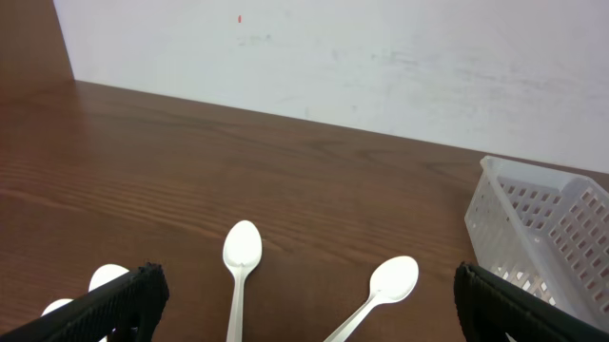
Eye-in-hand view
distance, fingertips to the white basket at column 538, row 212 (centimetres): 40.9
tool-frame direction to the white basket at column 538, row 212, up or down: down
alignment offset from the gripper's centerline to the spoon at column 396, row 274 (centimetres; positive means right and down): (8.8, 15.2)
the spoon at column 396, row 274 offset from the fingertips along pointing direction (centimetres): 15.8
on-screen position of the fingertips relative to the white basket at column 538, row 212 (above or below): below
